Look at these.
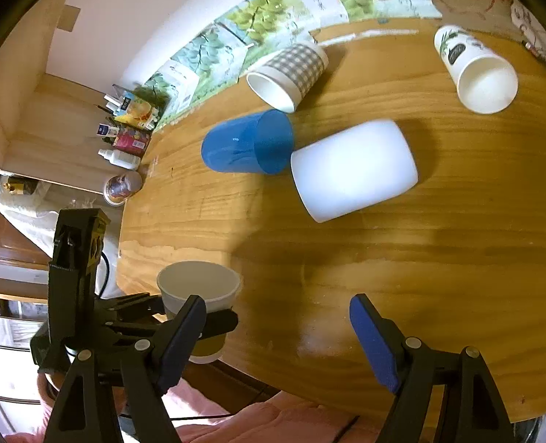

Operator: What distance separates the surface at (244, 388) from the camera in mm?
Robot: 763
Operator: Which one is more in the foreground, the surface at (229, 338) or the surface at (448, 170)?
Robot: surface at (448, 170)
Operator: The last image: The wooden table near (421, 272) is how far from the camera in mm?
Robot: 149
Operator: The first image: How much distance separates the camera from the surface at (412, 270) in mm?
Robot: 154
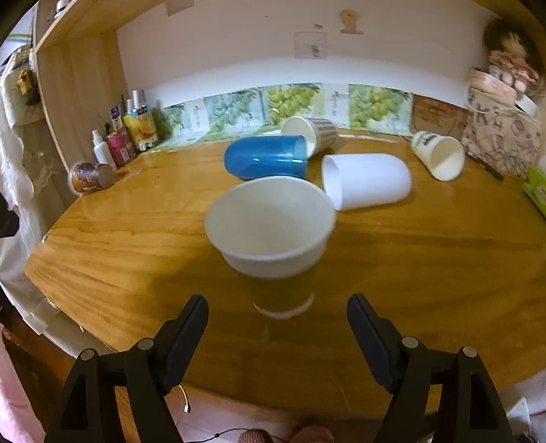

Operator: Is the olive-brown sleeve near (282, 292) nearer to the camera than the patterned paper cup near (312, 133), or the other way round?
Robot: olive-brown sleeve
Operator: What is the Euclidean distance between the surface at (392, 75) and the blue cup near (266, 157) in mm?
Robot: 390
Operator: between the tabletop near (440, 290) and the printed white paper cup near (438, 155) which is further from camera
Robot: printed white paper cup
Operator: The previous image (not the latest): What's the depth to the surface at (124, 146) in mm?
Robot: 493
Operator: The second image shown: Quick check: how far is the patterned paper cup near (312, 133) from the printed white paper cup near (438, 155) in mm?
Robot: 199
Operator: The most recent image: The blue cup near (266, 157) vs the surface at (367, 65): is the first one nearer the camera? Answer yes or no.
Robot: yes
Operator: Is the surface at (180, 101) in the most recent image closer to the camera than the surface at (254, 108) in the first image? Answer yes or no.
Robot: no
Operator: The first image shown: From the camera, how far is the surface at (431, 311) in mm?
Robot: 137
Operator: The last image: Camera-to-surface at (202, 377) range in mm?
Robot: 126
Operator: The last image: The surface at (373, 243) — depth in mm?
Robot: 203
